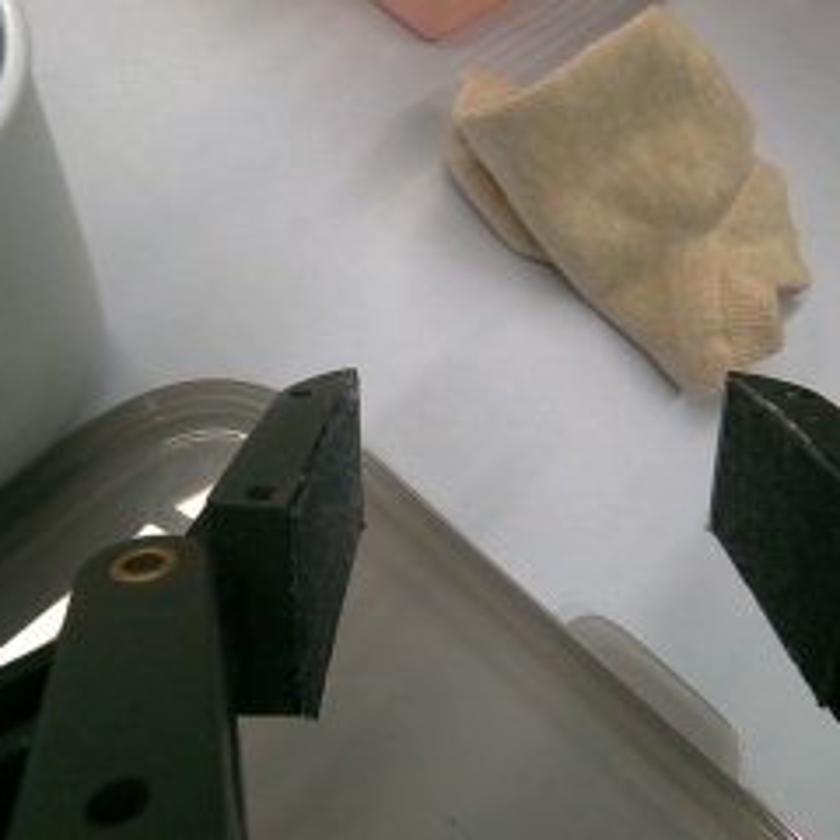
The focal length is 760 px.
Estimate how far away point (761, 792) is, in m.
0.15
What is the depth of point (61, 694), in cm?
5.6
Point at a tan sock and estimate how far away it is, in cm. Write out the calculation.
Pixel: (617, 183)
Edges: (555, 74), (747, 362)
Size in pixels = √((747 − 555)² + (362 − 74)²) = 346 px
True size ≈ 7.8 cm
Distance = focal length × true size ÷ size in pixels = 760 × 7.8 ÷ 346 = 17.1 cm
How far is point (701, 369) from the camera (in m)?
0.18
